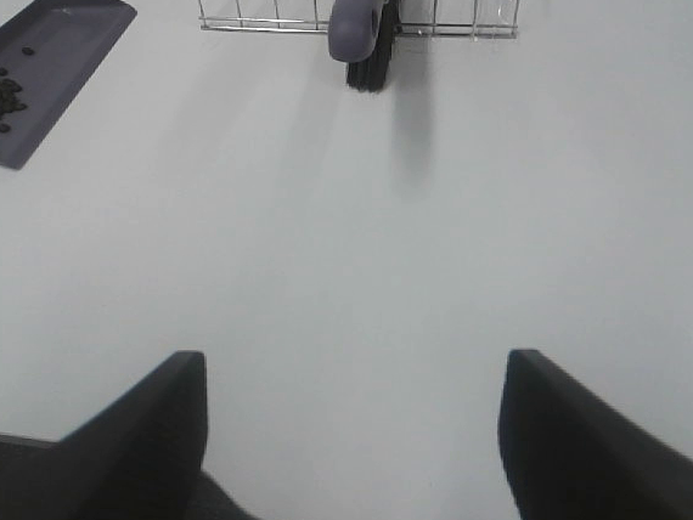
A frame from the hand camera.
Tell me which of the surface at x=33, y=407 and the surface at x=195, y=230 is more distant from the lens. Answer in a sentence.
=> My answer is the surface at x=195, y=230.
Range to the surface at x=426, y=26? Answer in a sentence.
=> Its depth is about 568 mm.
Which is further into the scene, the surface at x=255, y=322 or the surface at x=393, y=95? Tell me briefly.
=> Farther: the surface at x=393, y=95
